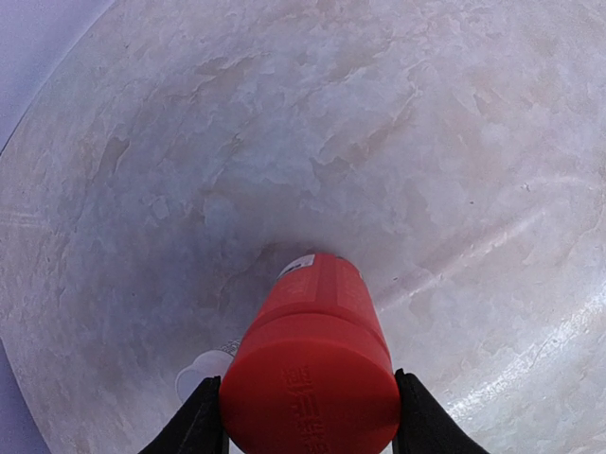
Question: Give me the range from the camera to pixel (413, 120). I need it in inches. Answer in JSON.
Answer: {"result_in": 7.3}

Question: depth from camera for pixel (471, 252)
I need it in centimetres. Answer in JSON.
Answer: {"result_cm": 17.2}

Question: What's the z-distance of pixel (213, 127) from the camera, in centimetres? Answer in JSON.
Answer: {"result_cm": 22.2}

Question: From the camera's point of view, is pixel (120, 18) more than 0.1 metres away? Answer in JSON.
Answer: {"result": true}

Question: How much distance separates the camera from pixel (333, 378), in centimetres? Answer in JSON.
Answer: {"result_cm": 7.6}

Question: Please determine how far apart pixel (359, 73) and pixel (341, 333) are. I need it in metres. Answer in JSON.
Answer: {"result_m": 0.172}

